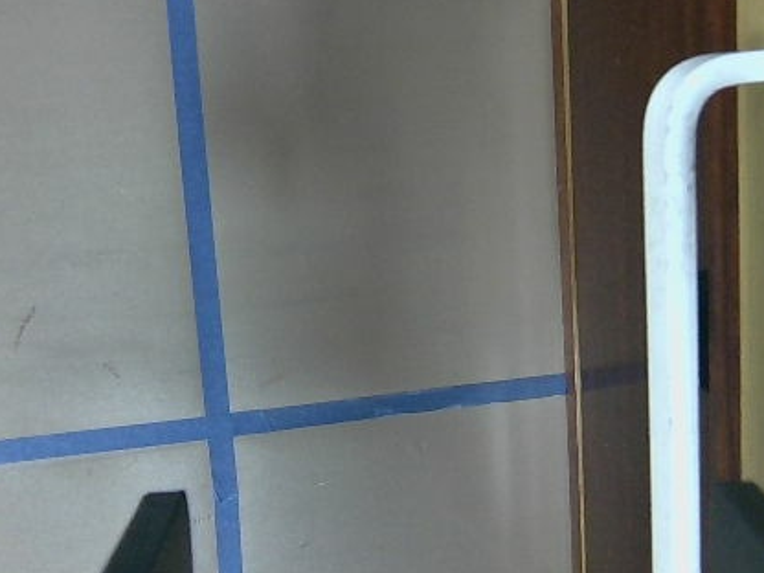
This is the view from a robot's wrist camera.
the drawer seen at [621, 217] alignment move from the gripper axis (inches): right: 3.0, then up: 1.3
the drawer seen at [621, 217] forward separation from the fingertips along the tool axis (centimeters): 15.6
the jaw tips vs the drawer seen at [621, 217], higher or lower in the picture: lower
